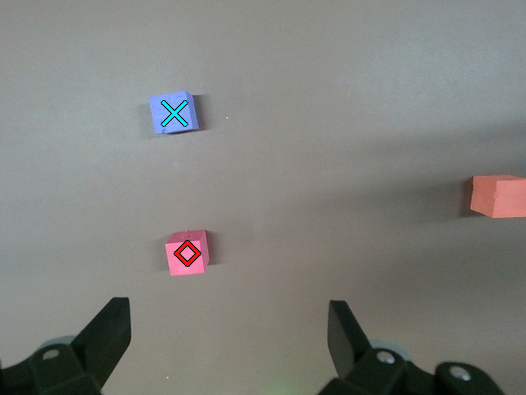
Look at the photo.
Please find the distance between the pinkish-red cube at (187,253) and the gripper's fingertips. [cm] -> approximately 42.2 cm
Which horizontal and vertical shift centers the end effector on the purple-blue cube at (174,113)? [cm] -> left by 11.2 cm, up by 15.4 cm
